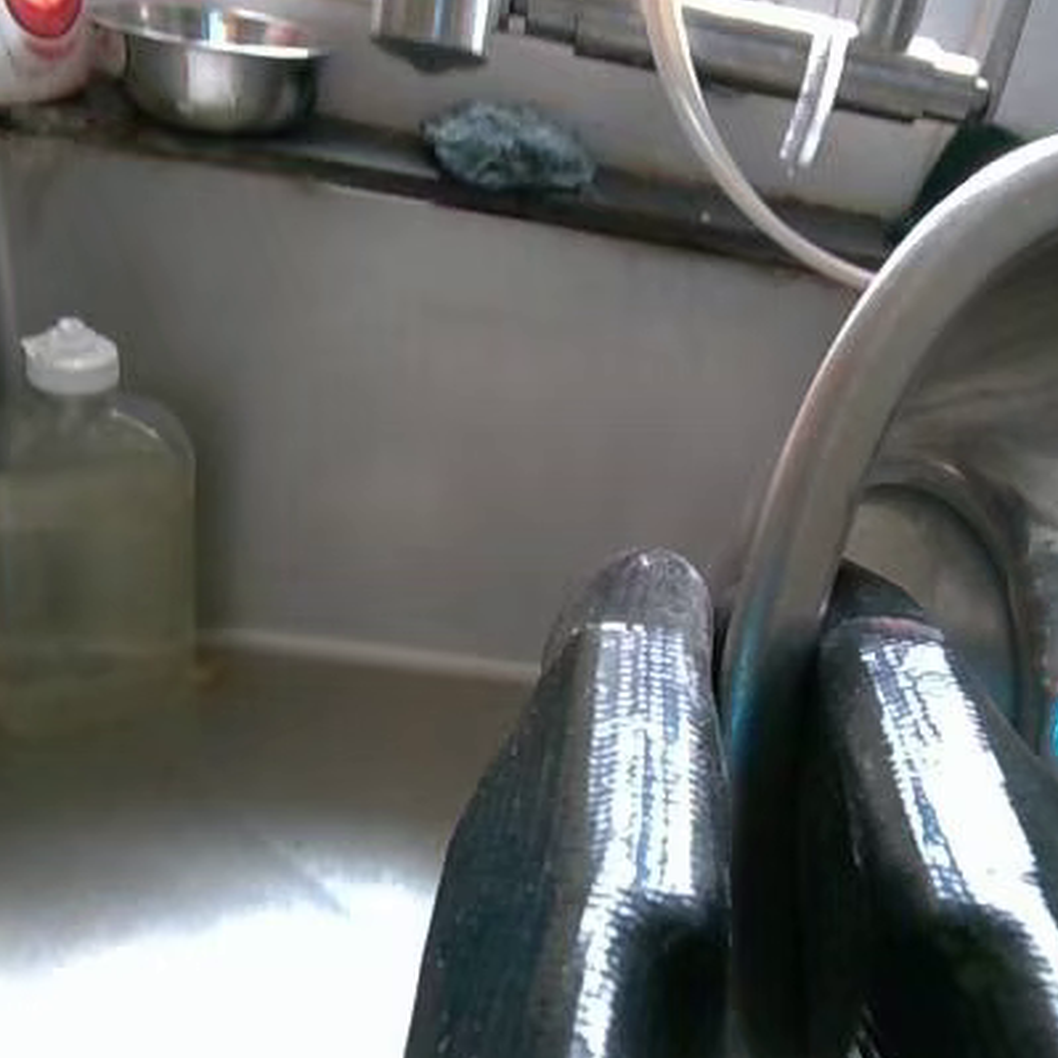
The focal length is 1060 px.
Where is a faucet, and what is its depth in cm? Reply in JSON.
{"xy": [438, 3], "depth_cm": 21.0}
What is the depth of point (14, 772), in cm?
41.2
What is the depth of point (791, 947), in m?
0.08
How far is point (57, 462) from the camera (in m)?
0.38
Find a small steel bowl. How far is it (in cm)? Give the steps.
Position in the image: (218, 70)
Opposite edges: (115, 58), (313, 80)
Size in pixels = √((313 - 115)² + (80 - 58)²) = 199 px
Real size ≈ 7.1 cm
Depth = focal length × real size / size in pixels = 1060 × 7.1 / 199 = 37.8 cm
